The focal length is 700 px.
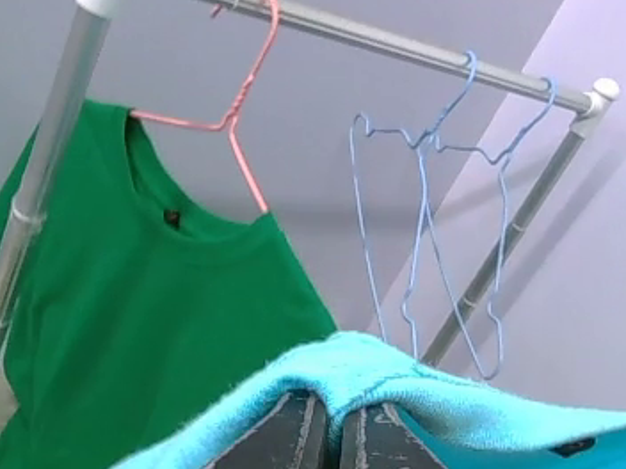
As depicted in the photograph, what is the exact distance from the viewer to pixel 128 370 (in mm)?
616

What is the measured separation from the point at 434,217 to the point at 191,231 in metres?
0.568

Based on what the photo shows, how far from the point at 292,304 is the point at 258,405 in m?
0.370

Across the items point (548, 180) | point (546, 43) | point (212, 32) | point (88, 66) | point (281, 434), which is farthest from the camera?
point (546, 43)

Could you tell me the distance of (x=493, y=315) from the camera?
954 mm

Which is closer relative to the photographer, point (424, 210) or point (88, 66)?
point (88, 66)

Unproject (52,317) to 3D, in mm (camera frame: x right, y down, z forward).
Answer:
(-247, 80, 682)

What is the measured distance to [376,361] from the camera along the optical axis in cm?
13.5

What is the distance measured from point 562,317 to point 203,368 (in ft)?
1.701

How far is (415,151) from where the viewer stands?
96.2 centimetres

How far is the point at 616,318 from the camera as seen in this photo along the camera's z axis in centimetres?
81.0

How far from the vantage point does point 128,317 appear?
2.004ft

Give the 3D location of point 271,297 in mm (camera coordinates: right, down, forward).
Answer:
(-29, 46, 506)

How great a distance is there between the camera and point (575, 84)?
871 millimetres

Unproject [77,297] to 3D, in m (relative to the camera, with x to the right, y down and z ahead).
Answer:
(-0.212, 0.058, 0.647)

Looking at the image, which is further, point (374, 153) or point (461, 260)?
point (461, 260)

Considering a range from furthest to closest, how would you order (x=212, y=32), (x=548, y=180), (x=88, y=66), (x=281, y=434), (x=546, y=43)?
(x=546, y=43)
(x=548, y=180)
(x=212, y=32)
(x=88, y=66)
(x=281, y=434)

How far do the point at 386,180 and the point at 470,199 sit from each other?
0.134m

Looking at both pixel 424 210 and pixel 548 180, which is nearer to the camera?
pixel 548 180

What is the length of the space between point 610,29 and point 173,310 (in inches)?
24.53

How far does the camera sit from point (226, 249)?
1.744 feet

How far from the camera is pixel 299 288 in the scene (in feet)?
1.613

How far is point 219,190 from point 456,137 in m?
0.346
